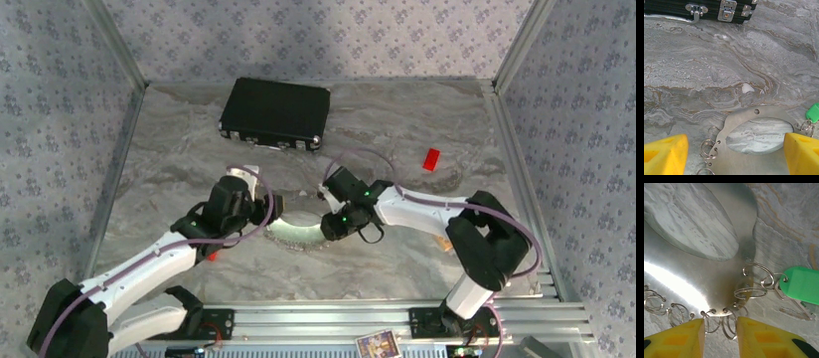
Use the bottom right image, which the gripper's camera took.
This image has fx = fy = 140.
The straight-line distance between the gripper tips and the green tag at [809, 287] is 6.3 cm.
